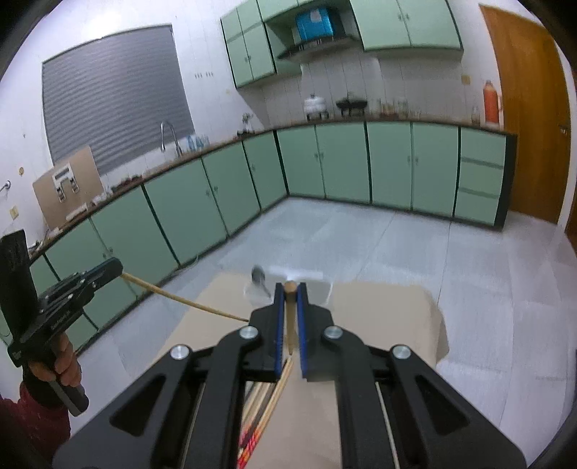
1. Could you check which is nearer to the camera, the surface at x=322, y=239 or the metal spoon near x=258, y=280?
the metal spoon near x=258, y=280
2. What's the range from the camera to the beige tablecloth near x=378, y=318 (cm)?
40.8 cm
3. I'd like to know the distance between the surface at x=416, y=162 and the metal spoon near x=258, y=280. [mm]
1520 mm
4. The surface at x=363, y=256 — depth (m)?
1.341 m
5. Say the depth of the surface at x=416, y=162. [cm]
137.2 cm
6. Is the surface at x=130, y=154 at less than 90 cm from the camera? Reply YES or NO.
NO
